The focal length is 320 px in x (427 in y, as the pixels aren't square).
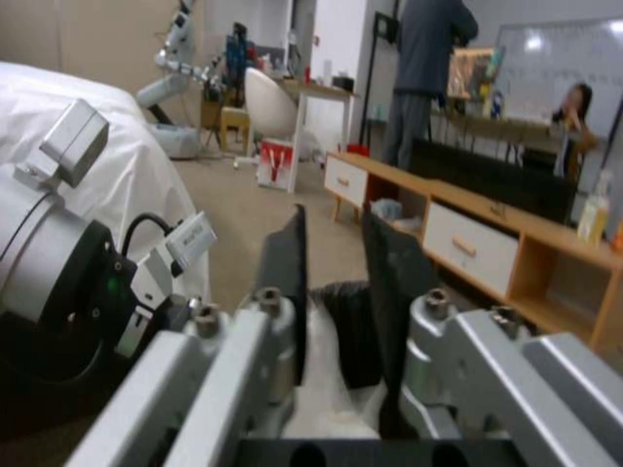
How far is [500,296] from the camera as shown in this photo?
51.85 inches

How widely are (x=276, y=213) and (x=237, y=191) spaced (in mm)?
485

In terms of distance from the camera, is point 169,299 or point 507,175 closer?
point 169,299

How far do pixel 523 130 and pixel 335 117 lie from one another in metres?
2.129

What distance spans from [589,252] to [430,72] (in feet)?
5.693

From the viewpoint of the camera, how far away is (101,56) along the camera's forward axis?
3100mm

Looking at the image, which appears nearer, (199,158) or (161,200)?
(161,200)

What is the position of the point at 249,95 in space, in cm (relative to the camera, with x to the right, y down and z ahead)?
(-62.2, -103.1, 315.2)

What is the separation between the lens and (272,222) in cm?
212.5

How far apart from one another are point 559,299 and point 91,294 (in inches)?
66.02

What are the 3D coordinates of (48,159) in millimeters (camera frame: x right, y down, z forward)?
(-205, -43, 245)

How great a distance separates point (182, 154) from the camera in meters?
3.220

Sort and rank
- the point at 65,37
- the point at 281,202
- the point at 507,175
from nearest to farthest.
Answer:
the point at 507,175 < the point at 281,202 < the point at 65,37

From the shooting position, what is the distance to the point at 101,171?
561 millimetres

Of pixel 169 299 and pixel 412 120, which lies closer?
pixel 169 299

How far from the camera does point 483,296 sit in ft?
5.392

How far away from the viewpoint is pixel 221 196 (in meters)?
2.438

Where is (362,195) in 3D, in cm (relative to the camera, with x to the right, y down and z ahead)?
(32.6, -18.2, 205.9)

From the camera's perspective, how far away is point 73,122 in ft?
0.842

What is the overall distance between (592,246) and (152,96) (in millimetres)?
3383

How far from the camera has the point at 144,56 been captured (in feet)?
10.585

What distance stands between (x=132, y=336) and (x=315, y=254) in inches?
60.63

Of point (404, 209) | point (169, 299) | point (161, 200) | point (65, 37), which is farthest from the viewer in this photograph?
point (65, 37)
